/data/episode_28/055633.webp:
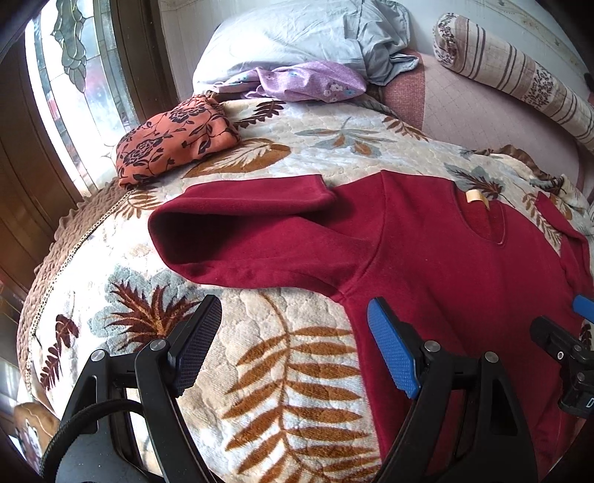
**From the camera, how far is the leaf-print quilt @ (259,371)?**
0.150 m

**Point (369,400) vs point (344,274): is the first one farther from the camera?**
No

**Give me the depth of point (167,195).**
0.298 m

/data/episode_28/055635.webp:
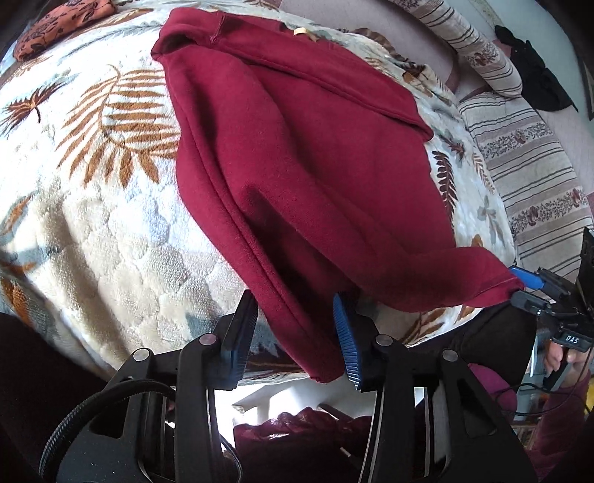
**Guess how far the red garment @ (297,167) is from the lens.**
0.110 m

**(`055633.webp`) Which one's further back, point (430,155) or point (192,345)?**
Point (430,155)

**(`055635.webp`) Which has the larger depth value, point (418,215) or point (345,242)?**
Point (418,215)

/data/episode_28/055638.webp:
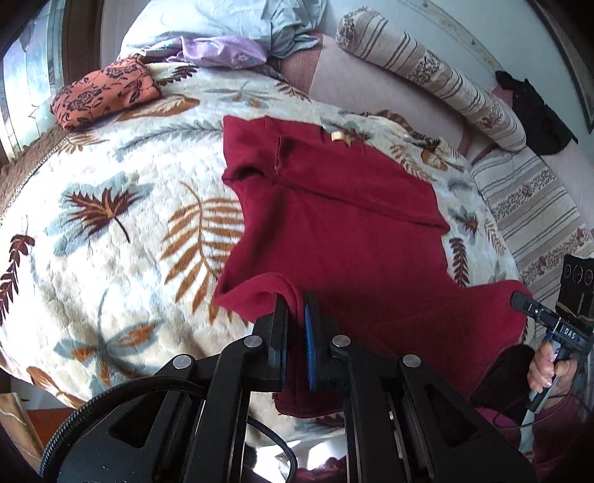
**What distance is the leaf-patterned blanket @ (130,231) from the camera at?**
0.200 m

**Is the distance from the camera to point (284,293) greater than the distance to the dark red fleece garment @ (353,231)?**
No

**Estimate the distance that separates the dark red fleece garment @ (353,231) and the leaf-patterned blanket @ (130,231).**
0.273 m

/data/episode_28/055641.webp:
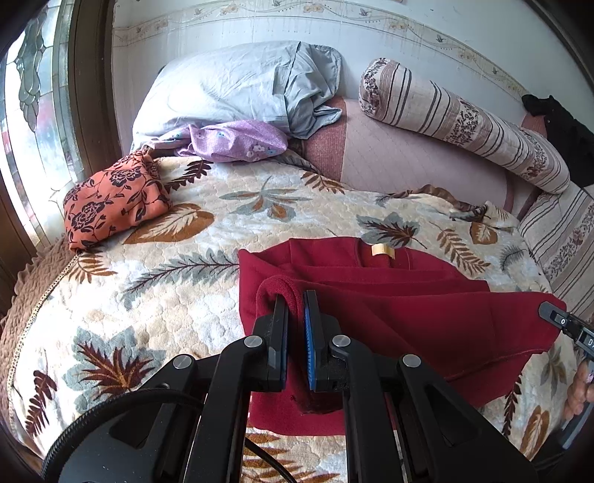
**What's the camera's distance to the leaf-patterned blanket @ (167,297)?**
0.266 m

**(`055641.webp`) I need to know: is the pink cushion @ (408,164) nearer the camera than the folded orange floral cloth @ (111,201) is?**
No

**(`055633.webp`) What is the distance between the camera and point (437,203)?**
0.250 m

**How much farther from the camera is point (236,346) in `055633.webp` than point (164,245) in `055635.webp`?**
0.047 m

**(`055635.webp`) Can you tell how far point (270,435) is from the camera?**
0.212 m

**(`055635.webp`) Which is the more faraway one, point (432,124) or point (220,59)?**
Point (432,124)

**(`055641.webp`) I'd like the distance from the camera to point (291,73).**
0.505 m

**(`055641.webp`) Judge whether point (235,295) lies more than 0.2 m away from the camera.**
Yes

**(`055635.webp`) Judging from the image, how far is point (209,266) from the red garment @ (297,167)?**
0.073 m

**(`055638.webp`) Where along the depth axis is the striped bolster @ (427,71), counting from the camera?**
0.423 m

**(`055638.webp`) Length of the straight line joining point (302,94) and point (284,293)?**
0.616 m

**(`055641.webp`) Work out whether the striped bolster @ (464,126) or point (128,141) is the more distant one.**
Point (128,141)

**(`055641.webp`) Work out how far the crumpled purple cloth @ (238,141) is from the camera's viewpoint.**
0.453 m

